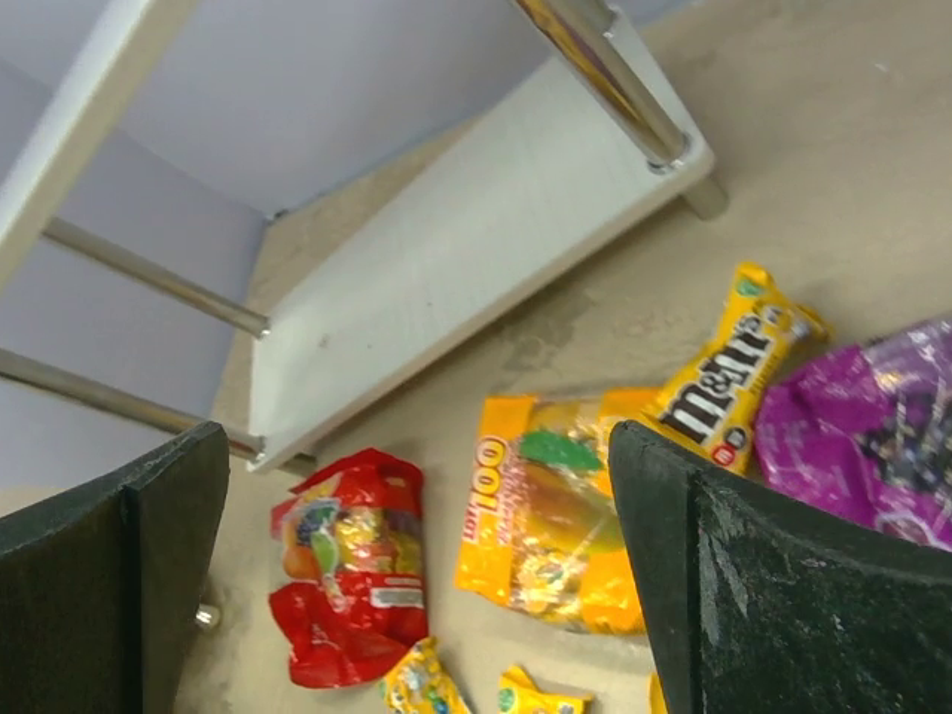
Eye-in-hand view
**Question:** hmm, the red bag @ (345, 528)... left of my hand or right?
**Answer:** left

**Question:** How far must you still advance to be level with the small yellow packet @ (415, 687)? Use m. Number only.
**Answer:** 0.023

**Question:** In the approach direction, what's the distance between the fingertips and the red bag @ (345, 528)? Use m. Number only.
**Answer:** 0.132

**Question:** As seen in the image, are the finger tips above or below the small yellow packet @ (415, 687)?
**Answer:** above

